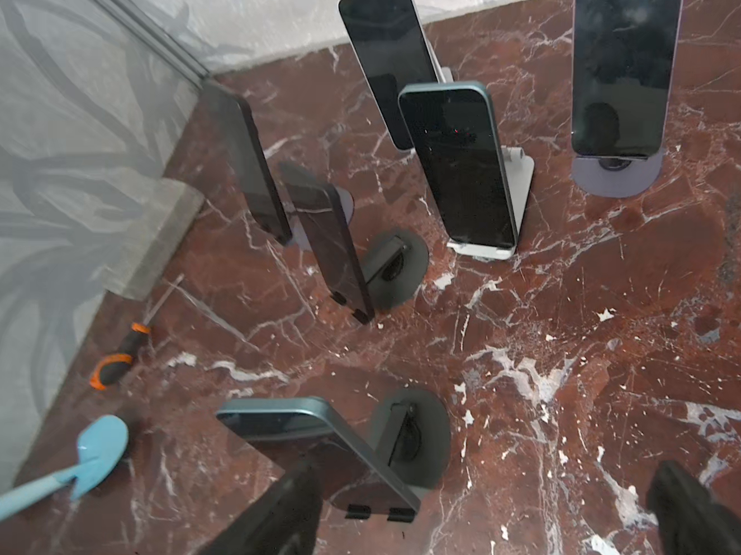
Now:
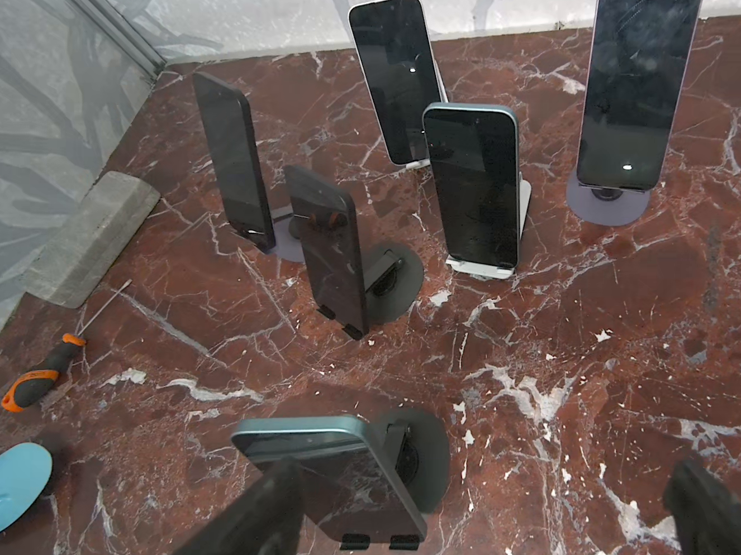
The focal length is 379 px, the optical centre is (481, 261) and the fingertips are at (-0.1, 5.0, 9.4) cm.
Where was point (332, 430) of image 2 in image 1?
[297, 411]
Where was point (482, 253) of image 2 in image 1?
[479, 235]
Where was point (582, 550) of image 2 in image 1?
[576, 533]
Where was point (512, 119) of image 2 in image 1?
[483, 94]
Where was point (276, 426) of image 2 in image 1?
[251, 408]
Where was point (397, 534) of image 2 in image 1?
[394, 506]
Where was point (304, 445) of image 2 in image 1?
[279, 425]
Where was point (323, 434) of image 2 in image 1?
[290, 414]
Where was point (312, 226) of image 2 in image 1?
[309, 218]
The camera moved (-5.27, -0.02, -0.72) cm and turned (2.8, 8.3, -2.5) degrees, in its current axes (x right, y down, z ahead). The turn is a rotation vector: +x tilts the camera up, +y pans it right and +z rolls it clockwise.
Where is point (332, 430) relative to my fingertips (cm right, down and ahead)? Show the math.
Match in image 1: (297, 411)
Lens distortion: small
Without the rotation = (297, 411) rotated by (-2.8, -8.3, 2.5) degrees = (211, 437)
Parallax in x = 211 - 332 = -121 px
Pixels from centre = 211 - 481 = -270 px
Depth = (focal length * move right - pixels from centre * move ahead) / parallax = (379 * (-5.27) - (-270) * (-0.72)) / (-121) = (-1997.33 - 194.4) / (-121) = -2191.73 / (-121) = 18.1 cm
Right of the camera ≈ -7.1 cm
Down from the camera ≈ 7.6 cm
Offset = (right, down, depth) - fingertips = (-7.1, 7.6, 18.1) - (-0.1, 5.0, 9.4) = (-7.0, 2.6, 8.7) cm
Would closing now pinch that exact spot? no
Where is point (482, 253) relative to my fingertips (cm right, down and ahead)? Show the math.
Match in image 1: (479, 235)
Lens distortion: small
Without the rotation = (479, 235) rotated by (-2.8, -8.3, 2.5) degrees = (424, 252)
Parallax in x = 424 - 482 = -58 px
Pixels from centre = 424 - 481 = -57 px
Depth = (focal length * move right - pixels from centre * move ahead) / parallax = (379 * (-5.27) - (-57) * (-0.72)) / (-58) = (-1997.33 - 41.04) / (-58) = -2038.37 / (-58) = 35.1 cm
Right of the camera = (x - centre x) * depth / focal length = (482 - 481) * 35.1 / 379 = 0.1 cm
Down from the camera = (y - centre y) * depth / focal length = (253 - 261) * 35.1 / 379 = -0.7 cm
Offset = (right, down, depth) - fingertips = (0.1, -0.7, 35.1) - (-0.1, 5.0, 9.4) = (0.2, -5.7, 25.7) cm
Would closing now pinch that exact spot? no
